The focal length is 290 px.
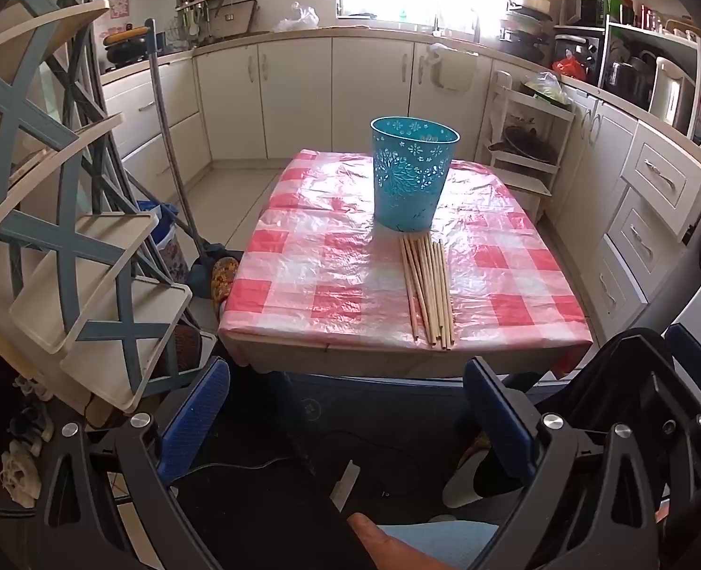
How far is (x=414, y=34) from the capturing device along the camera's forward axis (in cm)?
89.7

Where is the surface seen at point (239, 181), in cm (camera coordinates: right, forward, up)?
(-60.4, 143.9, 56.2)

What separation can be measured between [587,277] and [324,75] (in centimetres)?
143.3

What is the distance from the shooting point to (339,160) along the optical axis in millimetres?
630

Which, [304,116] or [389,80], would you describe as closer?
[389,80]

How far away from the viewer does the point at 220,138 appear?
1376 mm

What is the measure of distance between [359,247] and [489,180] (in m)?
0.41

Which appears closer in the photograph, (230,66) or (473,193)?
(473,193)

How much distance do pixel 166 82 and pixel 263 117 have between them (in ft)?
1.85

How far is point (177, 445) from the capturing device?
6.4 centimetres

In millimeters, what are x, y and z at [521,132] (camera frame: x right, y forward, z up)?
(807, 1056, 709)

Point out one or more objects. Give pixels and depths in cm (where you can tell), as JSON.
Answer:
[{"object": "teal perforated bin", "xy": [411, 178], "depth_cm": 38.4}, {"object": "red-and-white checked cover", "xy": [327, 273], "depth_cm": 38.2}, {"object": "tiered shelf rack", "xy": [63, 234]}, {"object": "mop", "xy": [175, 178], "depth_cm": 57.0}]

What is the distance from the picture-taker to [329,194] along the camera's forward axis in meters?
0.52

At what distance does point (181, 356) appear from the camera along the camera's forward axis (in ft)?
1.61

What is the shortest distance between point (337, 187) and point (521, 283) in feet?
1.23

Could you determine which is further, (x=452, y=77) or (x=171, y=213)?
(x=452, y=77)

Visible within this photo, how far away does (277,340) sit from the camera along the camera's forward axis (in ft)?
1.00

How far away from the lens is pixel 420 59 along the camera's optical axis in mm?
984
